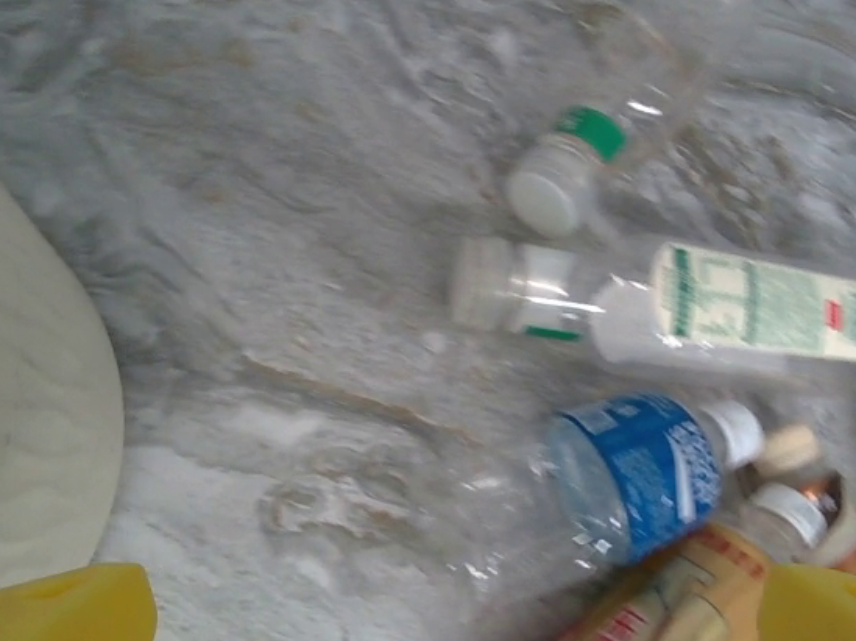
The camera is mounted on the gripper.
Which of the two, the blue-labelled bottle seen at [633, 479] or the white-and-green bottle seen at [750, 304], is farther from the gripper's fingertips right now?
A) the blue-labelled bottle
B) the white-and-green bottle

B) the white-and-green bottle

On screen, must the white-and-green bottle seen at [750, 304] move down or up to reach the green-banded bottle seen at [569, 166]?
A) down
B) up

B) up

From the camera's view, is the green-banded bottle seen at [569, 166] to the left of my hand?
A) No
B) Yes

A) No

